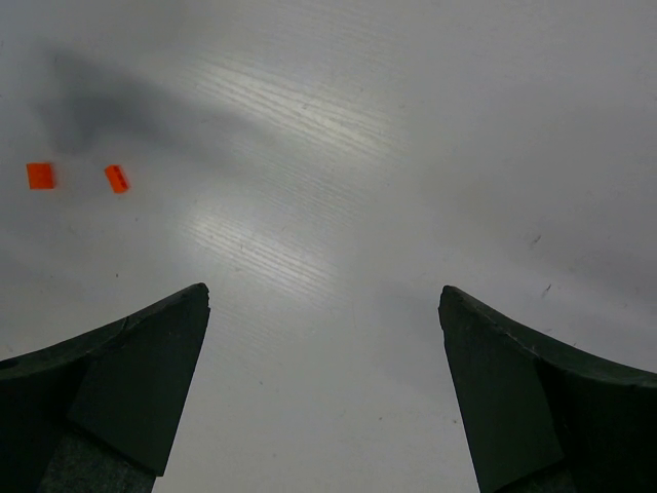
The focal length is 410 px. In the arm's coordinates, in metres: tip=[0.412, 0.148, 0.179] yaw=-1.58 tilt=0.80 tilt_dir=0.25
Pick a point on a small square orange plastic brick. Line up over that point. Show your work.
Small square orange plastic brick: at (39, 172)
Spot straight below the gripper: (387, 246)
Gap right in the image ≈ -0.323 m
Gap up in the image ≈ 0.061 m
Image right, in the arm's axes = (cos(yaw), sin(yaw)) = (cos(-1.58), sin(-1.58)) = (-0.009, -1.000)
Image up, in the arm's axes = (-sin(yaw), cos(yaw)) = (1.000, -0.009)
Move = gap right × image right + gap up × image up = -0.323 × (-0.009, -1.000) + 0.061 × (1.000, -0.009) = (0.064, 0.322) m
New position = tip + move = (0.412, 0.148) + (0.064, 0.322) = (0.476, 0.470) m
Length of the move = √(0.064² + 0.322²) = 0.328 m
Lined up before the move (within 0.02 m)? 0.328 ≥ 0.02, so no
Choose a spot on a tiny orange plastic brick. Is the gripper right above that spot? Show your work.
Tiny orange plastic brick: at (115, 174)
Spot straight below the gripper: (387, 246)
Gap right in the image ≈ -0.241 m
Gap up in the image ≈ 0.058 m
Image right, in the arm's axes = (cos(yaw), sin(yaw)) = (cos(-1.58), sin(-1.58)) = (-0.009, -1.000)
Image up, in the arm's axes = (-sin(yaw), cos(yaw)) = (1.000, -0.009)
Move = gap right × image right + gap up × image up = -0.241 × (-0.009, -1.000) + 0.058 × (1.000, -0.009) = (0.060, 0.240) m
New position = tip + move = (0.412, 0.148) + (0.060, 0.240) = (0.472, 0.388) m
Length of the move = √(0.060² + 0.240²) = 0.247 m
Lined up (within 0.02 m)? 0.247 ≥ 0.02, so no
